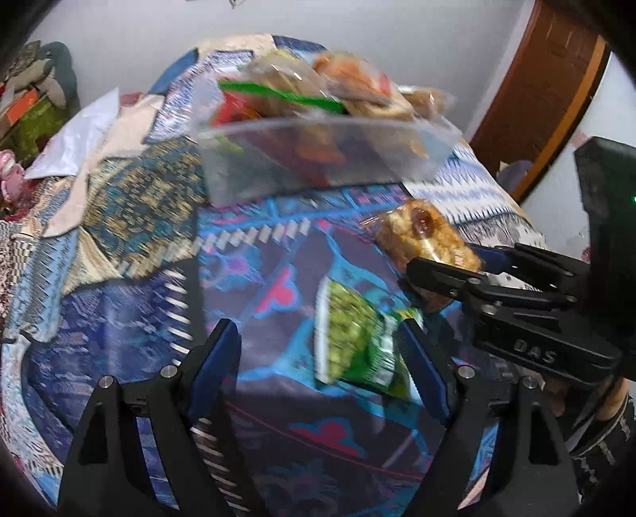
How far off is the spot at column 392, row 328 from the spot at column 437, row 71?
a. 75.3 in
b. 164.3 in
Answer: a. 75.3 in
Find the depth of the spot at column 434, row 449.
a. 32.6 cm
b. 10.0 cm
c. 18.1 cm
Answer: b. 10.0 cm
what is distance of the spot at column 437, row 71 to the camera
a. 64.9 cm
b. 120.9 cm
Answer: b. 120.9 cm
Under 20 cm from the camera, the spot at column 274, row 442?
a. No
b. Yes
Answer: b. Yes
